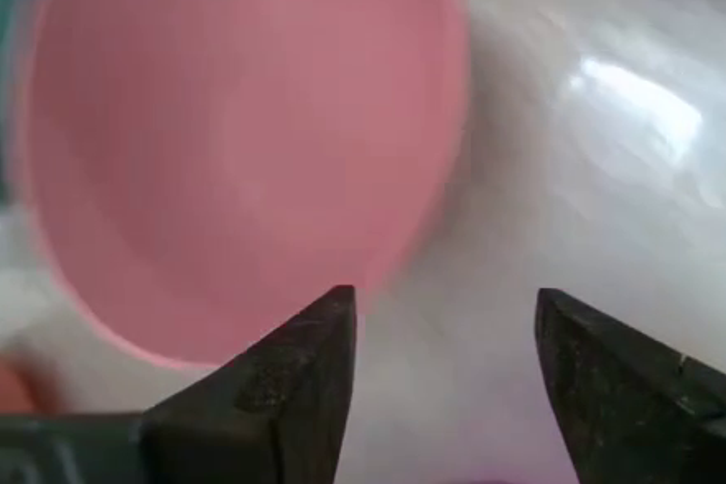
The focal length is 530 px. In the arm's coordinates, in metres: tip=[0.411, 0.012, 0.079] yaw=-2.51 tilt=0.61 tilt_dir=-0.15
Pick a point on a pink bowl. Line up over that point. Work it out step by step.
Pink bowl: at (244, 61)
Spot straight below the gripper: (526, 286)
Error right in the picture ≈ -0.106 m
Error up in the picture ≈ 0.087 m
Picture right, in the arm's axes = (cos(yaw), sin(yaw)) = (cos(-2.51), sin(-2.51)) = (-0.807, -0.590)
Picture up, in the arm's axes = (-sin(yaw), cos(yaw)) = (0.590, -0.807)
Move = error right * picture right + error up * picture up = -0.106 * (-0.807, -0.590) + 0.087 * (0.590, -0.807) = (0.137, -0.008) m
Target = tip + move = (0.411, 0.012) + (0.137, -0.008) = (0.548, 0.004) m
Distance to move = sqrt(0.137^2 + (-0.008)^2) = 0.137 m
Already lined up (within 0.02 m)? 0.137 >= 0.02, so no
